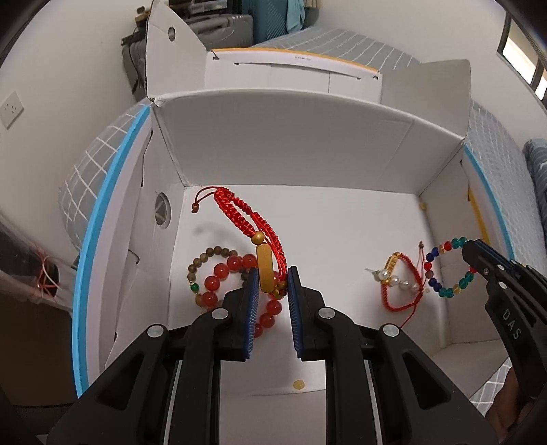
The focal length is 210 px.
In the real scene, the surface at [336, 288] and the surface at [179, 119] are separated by 21.4 cm, point to point.
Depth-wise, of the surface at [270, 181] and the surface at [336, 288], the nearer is the surface at [336, 288].
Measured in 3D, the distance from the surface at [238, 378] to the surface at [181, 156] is 22.1 cm.
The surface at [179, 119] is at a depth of 15.2 cm.
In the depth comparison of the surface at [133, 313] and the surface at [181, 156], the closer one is the surface at [133, 313].
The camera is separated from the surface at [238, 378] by 15.3 cm.
